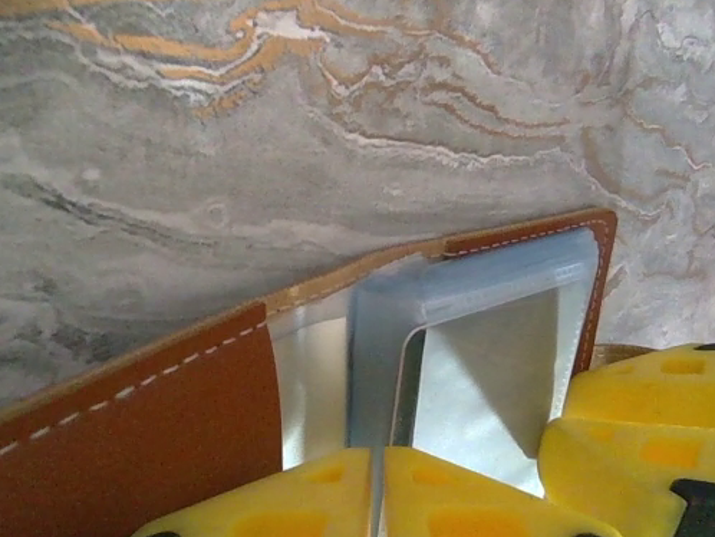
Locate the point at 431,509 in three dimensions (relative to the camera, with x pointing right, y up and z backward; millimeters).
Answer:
(9, -30, -69)

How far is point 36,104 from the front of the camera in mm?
63

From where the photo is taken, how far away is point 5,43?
5.9cm

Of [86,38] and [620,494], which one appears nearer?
[86,38]

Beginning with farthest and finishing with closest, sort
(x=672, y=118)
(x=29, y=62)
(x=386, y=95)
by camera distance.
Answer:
(x=672, y=118), (x=386, y=95), (x=29, y=62)

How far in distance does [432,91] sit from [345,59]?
0.062 feet

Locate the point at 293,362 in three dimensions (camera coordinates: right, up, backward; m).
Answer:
(-0.010, -0.015, -0.088)

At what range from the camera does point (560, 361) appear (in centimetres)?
12.2

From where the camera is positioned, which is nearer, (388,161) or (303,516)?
(303,516)

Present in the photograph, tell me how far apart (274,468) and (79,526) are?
2.8cm

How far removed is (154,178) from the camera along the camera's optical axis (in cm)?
7.3

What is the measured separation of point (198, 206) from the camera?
78 millimetres

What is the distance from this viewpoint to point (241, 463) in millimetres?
82

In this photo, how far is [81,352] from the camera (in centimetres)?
7.5

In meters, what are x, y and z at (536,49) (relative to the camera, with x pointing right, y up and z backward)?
(0.034, 0.042, -0.107)

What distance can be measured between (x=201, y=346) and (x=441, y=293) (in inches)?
1.56

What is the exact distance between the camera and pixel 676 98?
0.474 ft

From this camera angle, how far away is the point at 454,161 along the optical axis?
0.104 meters

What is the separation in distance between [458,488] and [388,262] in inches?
1.62

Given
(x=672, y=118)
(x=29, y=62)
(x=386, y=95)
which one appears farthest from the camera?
(x=672, y=118)

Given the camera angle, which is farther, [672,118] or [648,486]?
[672,118]

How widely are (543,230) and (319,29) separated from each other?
0.068 metres

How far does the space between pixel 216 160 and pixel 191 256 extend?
0.045ft
